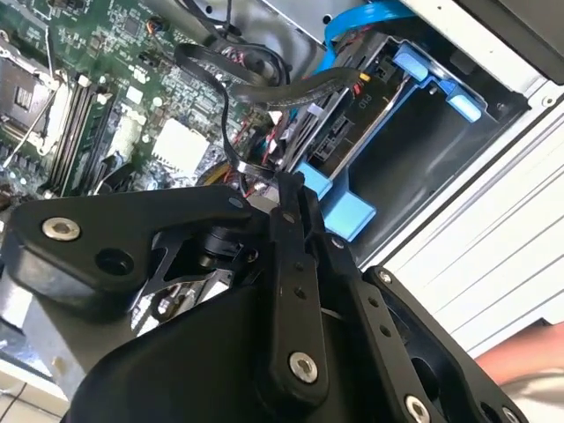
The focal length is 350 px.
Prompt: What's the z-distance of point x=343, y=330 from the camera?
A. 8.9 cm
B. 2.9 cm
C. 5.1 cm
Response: A

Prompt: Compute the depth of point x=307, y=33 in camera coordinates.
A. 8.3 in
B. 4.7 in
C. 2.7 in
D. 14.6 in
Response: A

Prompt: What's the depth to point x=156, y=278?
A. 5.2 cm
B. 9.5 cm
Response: B

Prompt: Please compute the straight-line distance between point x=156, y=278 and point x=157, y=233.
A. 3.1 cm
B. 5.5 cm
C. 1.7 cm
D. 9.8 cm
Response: C

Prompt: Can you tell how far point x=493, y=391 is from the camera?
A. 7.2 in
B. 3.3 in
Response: B

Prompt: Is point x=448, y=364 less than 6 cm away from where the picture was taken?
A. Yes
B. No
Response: B

